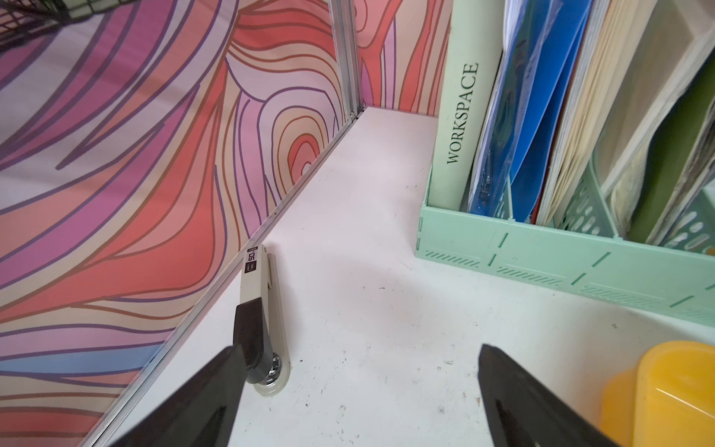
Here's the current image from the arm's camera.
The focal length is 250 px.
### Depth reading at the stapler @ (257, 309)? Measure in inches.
9.6 in

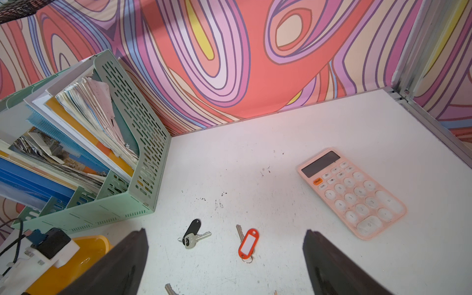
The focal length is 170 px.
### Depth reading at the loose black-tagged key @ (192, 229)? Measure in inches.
13.3 in

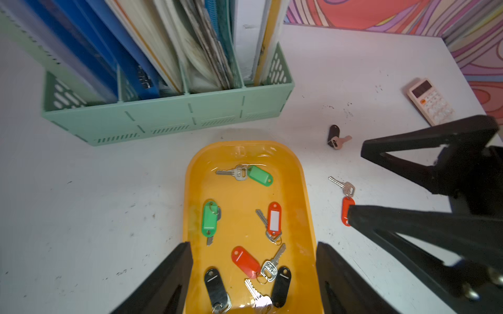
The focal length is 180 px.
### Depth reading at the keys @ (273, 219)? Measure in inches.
11.3 in

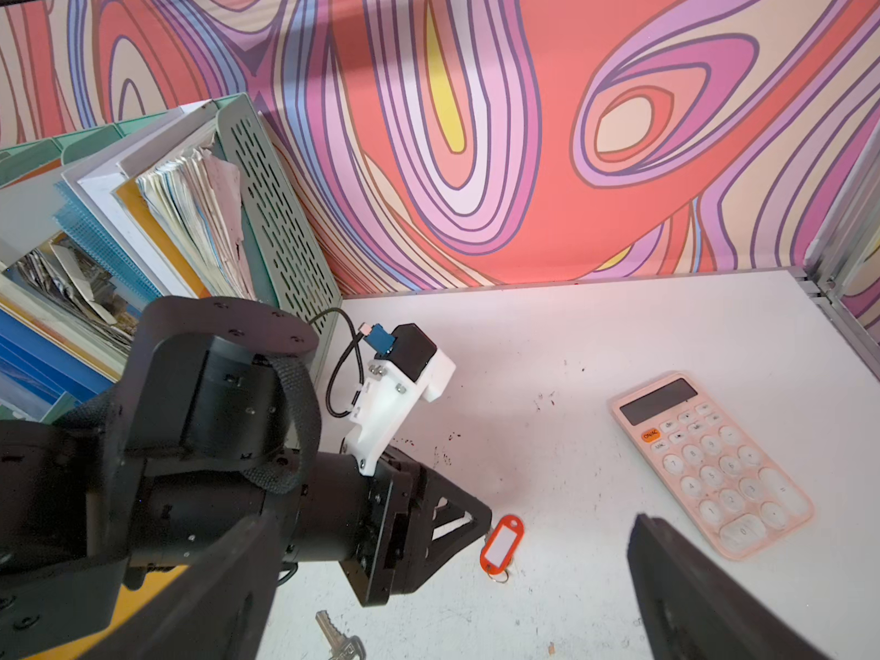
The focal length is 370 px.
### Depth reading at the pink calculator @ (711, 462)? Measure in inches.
12.6 in

